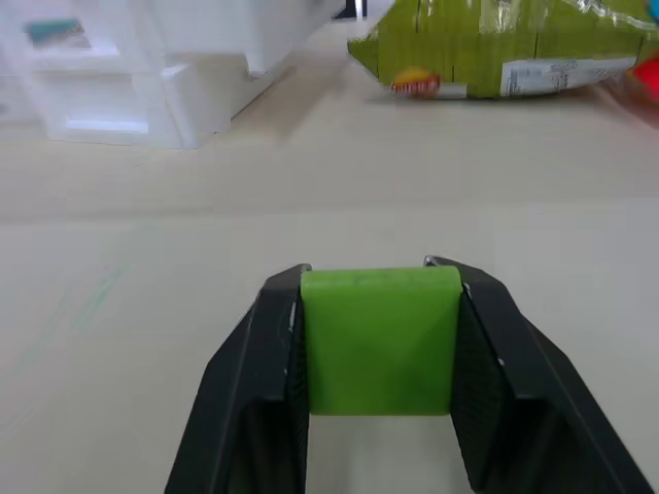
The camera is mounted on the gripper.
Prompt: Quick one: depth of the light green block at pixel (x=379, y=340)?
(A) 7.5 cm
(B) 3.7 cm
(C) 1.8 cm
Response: (A) 7.5 cm

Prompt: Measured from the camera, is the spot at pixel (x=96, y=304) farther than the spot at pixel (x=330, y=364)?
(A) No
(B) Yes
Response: (B) Yes

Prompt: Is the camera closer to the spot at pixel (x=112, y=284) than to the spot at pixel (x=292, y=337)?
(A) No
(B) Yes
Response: (A) No

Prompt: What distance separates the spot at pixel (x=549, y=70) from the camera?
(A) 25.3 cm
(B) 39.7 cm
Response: (A) 25.3 cm

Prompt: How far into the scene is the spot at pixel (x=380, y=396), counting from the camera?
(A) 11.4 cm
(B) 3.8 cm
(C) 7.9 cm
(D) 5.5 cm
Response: (C) 7.9 cm

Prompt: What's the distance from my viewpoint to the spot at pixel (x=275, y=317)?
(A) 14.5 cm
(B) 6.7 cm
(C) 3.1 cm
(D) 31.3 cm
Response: (B) 6.7 cm

